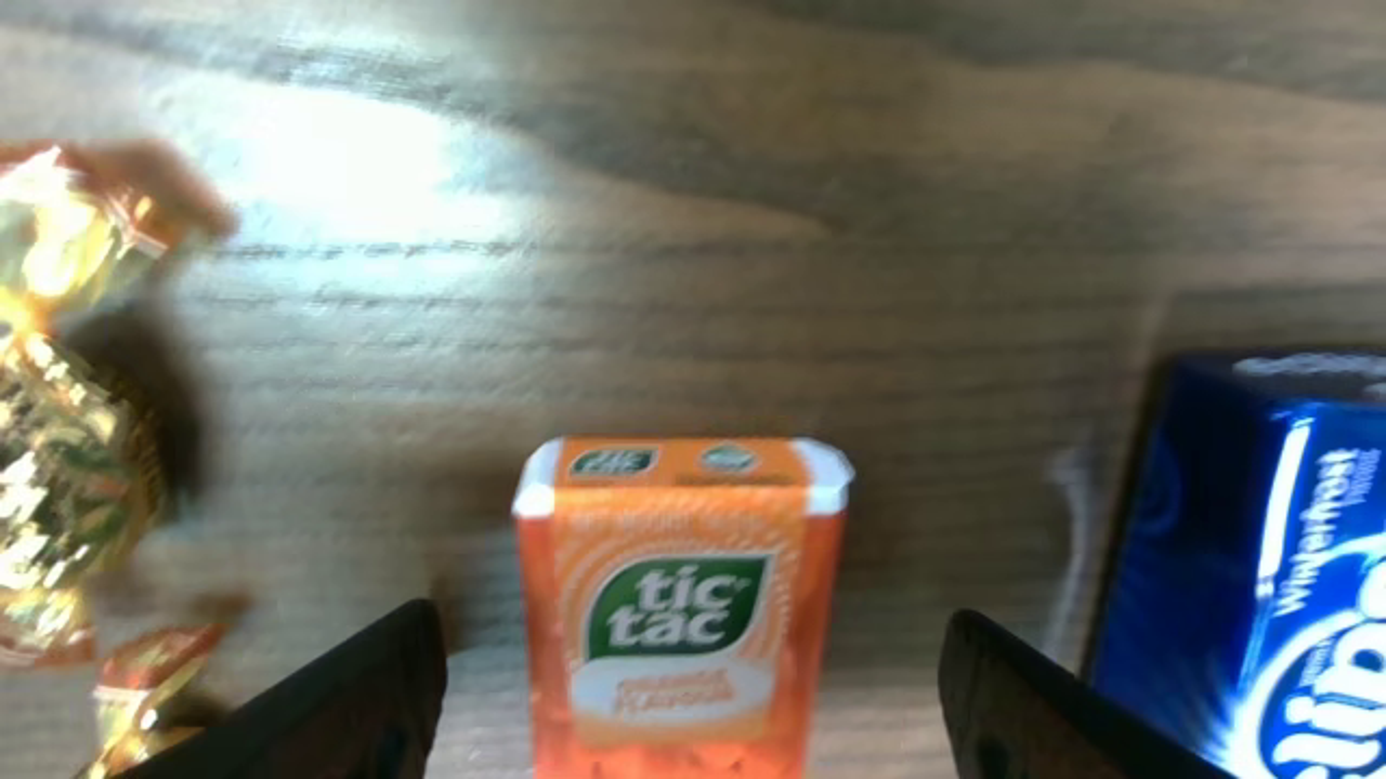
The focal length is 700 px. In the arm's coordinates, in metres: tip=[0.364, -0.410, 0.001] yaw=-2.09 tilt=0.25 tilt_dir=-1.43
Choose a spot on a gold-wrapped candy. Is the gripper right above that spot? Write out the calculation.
Gold-wrapped candy: at (63, 477)
Going straight down, the gripper lands at: (679, 651)
Error right in the image ≈ -0.071 m
Error up in the image ≈ 0.031 m
Image right, in the arm's axes = (cos(yaw), sin(yaw)) = (cos(-2.09), sin(-2.09)) = (-0.496, -0.868)
Image up, in the arm's axes = (-sin(yaw), cos(yaw)) = (0.868, -0.496)
Move = error right * image right + error up * image up = -0.071 * (-0.496, -0.868) + 0.031 * (0.868, -0.496) = (0.062, 0.046) m
Target = tip + move = (0.364, -0.410) + (0.062, 0.046) = (0.426, -0.364) m
Distance to move = sqrt(0.062^2 + 0.046^2) = 0.077 m
Lined up (within 0.02 m)? 0.077 >= 0.02, so no
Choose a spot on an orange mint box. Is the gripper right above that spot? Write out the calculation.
Orange mint box: at (683, 606)
Going straight down, the gripper lands at: (679, 651)
Error right in the image ≈ -0.001 m
Error up in the image ≈ 0.013 m
Image right, in the arm's axes = (cos(yaw), sin(yaw)) = (cos(-2.09), sin(-2.09)) = (-0.496, -0.868)
Image up, in the arm's axes = (-sin(yaw), cos(yaw)) = (0.868, -0.496)
Move = error right * image right + error up * image up = -0.001 * (-0.496, -0.868) + 0.013 * (0.868, -0.496) = (0.012, -0.006) m
Target = tip + move = (0.364, -0.410) + (0.012, -0.006) = (0.376, -0.416) m
Distance to move = sqrt(0.012^2 + (-0.006)^2) = 0.013 m
Lined up (within 0.02 m)? 0.013 < 0.02, so yes
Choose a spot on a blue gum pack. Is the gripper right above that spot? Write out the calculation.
Blue gum pack: at (1270, 565)
Going straight down, the gripper lands at: (679, 651)
Error right in the image ≈ 0.067 m
Error up in the image ≈ 0.018 m
Image right, in the arm's axes = (cos(yaw), sin(yaw)) = (cos(-2.09), sin(-2.09)) = (-0.496, -0.868)
Image up, in the arm's axes = (-sin(yaw), cos(yaw)) = (0.868, -0.496)
Move = error right * image right + error up * image up = 0.067 * (-0.496, -0.868) + 0.018 * (0.868, -0.496) = (-0.018, -0.067) m
Target = tip + move = (0.364, -0.410) + (-0.018, -0.067) = (0.346, -0.477) m
Distance to move = sqrt((-0.018)^2 + (-0.067)^2) = 0.069 m
Lined up (within 0.02 m)? 0.069 >= 0.02, so no
